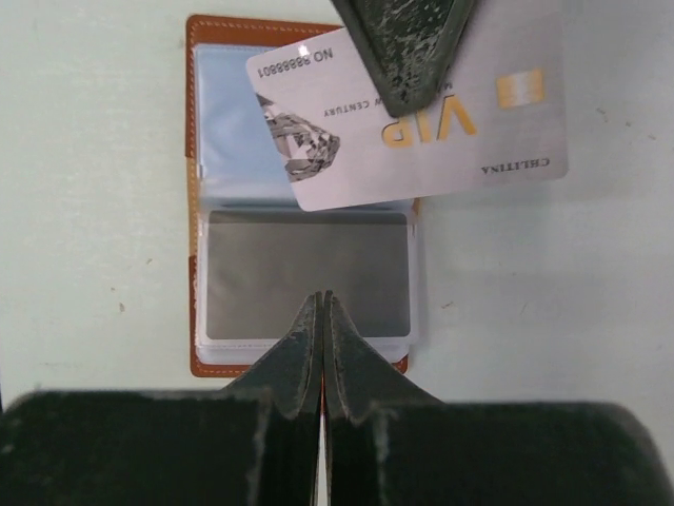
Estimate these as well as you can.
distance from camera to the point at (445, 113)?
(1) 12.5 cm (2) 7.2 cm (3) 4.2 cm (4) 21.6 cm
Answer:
(1)
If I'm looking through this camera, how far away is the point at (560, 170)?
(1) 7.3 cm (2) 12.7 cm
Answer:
(2)
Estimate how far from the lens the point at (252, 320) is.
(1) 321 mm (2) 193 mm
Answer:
(2)
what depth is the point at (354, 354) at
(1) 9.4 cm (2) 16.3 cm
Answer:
(1)
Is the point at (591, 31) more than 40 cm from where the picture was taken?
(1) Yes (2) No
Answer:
(2)
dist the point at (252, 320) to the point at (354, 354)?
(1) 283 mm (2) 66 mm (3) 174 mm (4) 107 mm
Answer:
(4)
